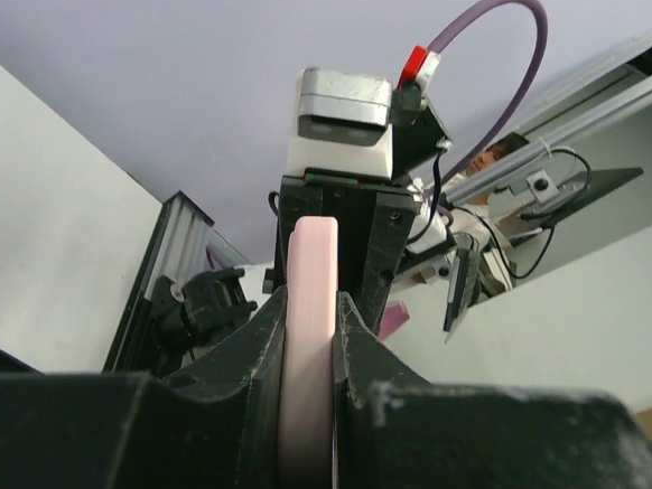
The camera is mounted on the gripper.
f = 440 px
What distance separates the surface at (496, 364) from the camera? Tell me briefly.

231.1 cm.

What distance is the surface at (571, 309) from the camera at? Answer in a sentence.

That's 231.8 cm.

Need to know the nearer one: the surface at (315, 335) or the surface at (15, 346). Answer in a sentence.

It looks like the surface at (315, 335) is nearer.

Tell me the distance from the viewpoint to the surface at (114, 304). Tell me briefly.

Maybe 56.5 cm.

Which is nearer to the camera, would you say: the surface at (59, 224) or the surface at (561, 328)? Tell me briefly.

The surface at (59, 224), by the look of it.

